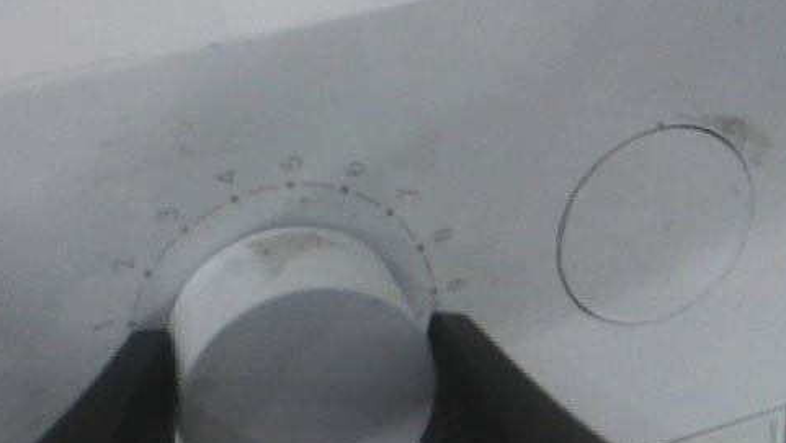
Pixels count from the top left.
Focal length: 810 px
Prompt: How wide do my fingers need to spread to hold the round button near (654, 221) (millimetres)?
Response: approx. 35 mm

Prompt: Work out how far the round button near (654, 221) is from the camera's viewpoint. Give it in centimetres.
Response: approx. 13.3 cm

